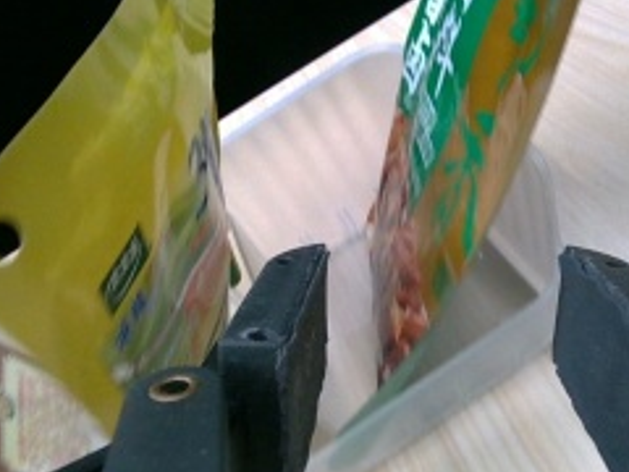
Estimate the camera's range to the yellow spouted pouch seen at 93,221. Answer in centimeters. 12.3 cm
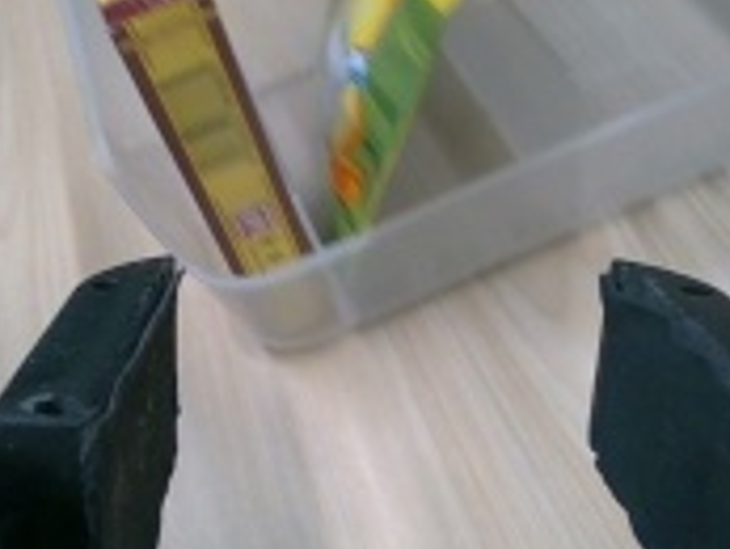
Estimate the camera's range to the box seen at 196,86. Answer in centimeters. 21.1 cm
